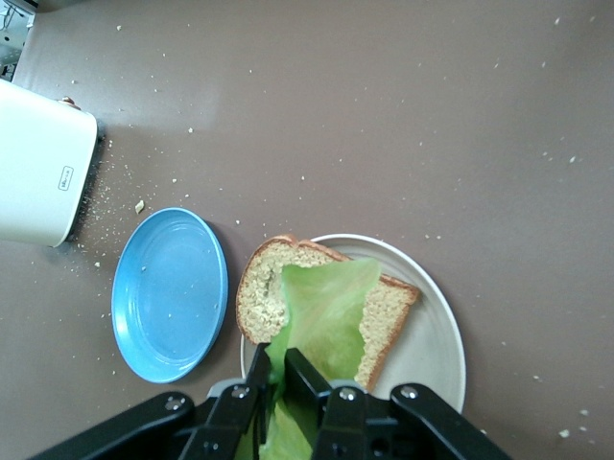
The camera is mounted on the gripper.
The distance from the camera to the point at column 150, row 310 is 46.7 centimetres.
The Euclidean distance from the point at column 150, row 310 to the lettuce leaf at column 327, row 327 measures 37.4 centimetres.
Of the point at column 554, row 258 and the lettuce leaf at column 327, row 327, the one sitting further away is the point at column 554, row 258.
